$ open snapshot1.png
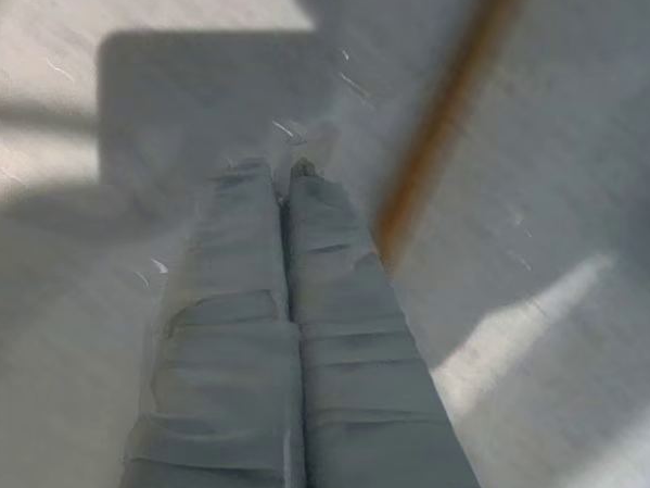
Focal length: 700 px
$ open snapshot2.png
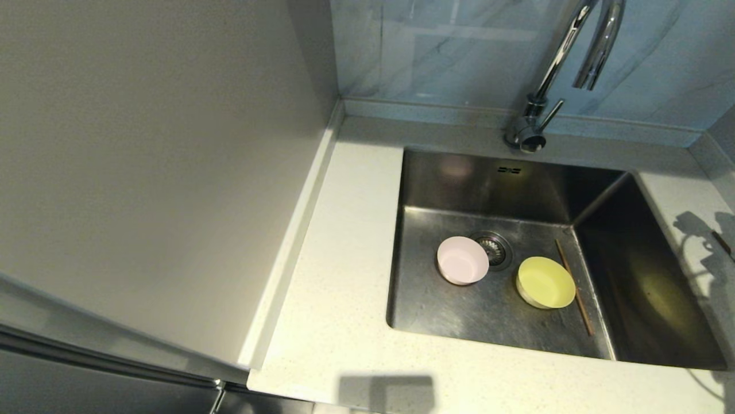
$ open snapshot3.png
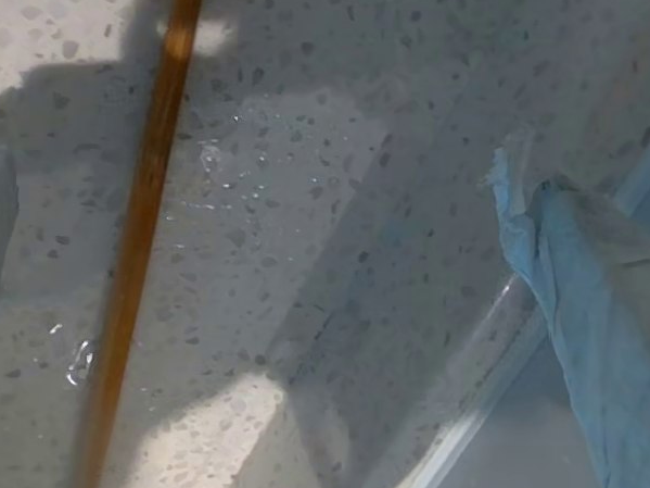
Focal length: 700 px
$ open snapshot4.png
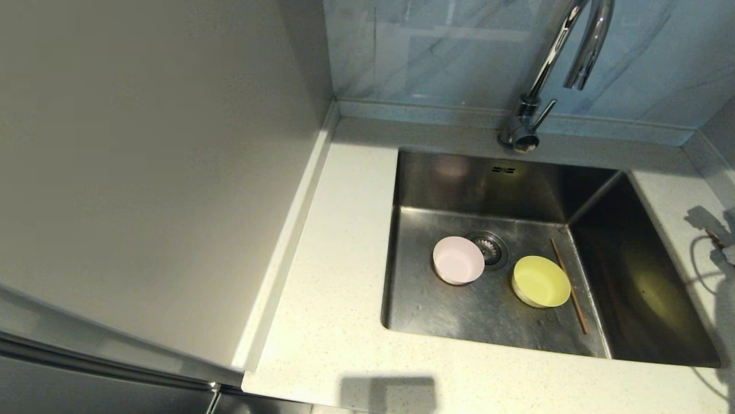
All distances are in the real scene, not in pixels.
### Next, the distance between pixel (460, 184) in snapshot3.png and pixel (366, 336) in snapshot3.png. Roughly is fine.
~4 centimeters.

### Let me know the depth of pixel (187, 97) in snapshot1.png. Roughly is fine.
~15 centimeters.

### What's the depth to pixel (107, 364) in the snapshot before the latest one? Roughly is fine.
~17 centimeters.

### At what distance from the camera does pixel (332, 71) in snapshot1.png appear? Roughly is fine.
~15 centimeters.

